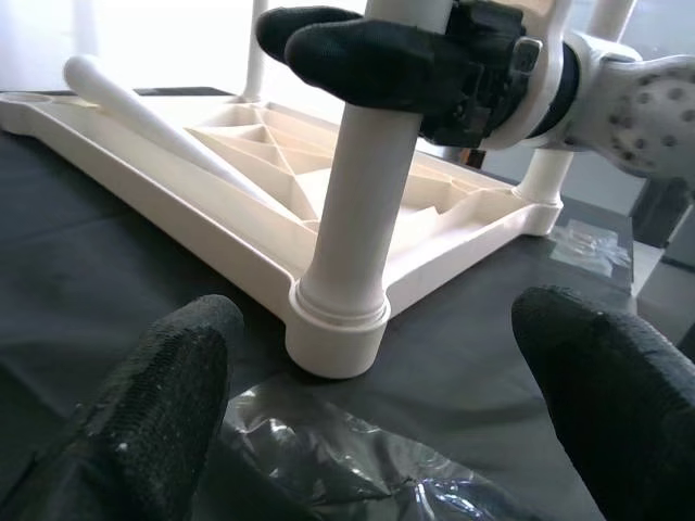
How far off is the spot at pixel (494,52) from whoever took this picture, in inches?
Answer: About 7.3 in.
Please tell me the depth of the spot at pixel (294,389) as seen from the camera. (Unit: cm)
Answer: About 24.1 cm.
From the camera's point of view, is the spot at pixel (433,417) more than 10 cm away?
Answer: Yes.
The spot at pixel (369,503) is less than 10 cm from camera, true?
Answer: No.
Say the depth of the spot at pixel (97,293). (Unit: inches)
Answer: About 10.9 in.
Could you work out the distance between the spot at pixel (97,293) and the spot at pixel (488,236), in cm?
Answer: About 31.7 cm.
